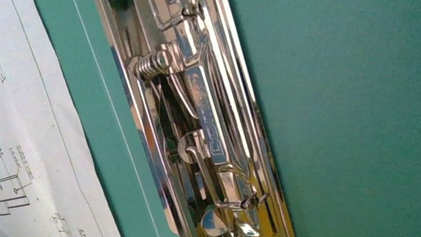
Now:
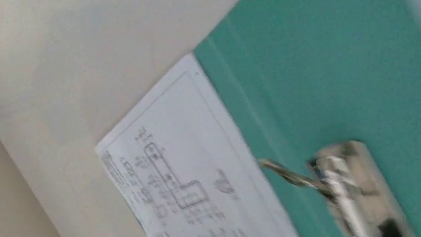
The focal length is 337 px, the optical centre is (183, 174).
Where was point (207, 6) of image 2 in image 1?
out of view
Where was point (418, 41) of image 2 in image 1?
out of view
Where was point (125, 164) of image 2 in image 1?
out of view
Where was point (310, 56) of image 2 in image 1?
out of view
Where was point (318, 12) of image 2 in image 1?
out of view
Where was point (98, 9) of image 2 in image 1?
out of view
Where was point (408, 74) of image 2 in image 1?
out of view
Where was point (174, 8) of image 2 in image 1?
out of view
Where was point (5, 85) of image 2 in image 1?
out of view
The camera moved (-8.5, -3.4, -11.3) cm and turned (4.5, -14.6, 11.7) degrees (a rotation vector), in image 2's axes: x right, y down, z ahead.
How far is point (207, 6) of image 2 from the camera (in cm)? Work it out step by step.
In image 1: out of view, so can't triangulate
Estimated depth ≈ 22.0 cm
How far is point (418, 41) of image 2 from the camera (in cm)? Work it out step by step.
In image 1: out of view, so can't triangulate
Estimated depth ≈ 15.2 cm
